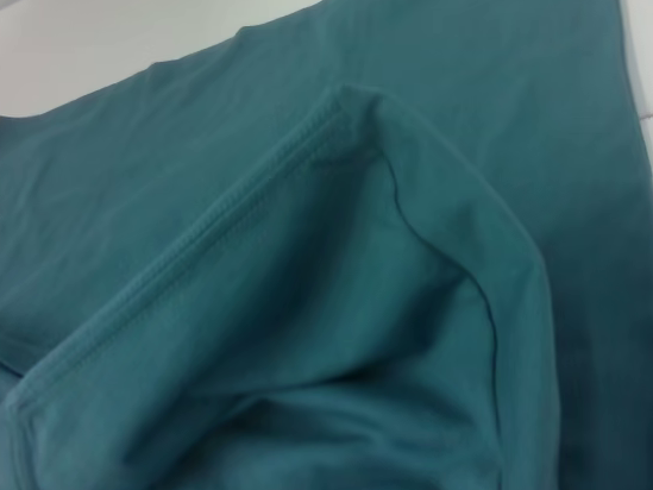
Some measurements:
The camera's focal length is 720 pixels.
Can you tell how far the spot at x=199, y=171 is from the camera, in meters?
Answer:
Roughly 0.46 meters from the viewpoint.
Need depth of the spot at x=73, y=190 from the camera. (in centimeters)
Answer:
It's 52 centimeters away.
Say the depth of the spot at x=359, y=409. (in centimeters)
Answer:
27 centimeters or so.
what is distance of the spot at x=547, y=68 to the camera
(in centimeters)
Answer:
I'd say 36 centimeters.
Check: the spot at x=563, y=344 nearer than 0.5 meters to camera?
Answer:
yes
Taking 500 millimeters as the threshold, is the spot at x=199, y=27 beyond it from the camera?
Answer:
yes
